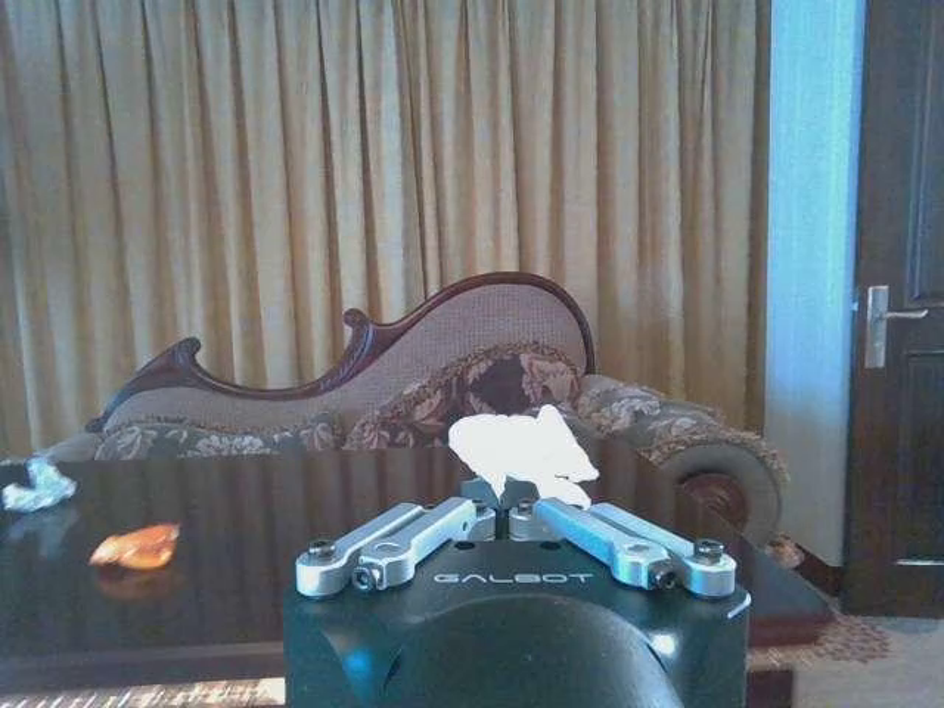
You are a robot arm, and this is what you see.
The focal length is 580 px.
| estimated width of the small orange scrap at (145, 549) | 3.0 centimetres |
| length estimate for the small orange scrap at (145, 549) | 6.1 centimetres |
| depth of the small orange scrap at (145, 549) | 46.8 centimetres |
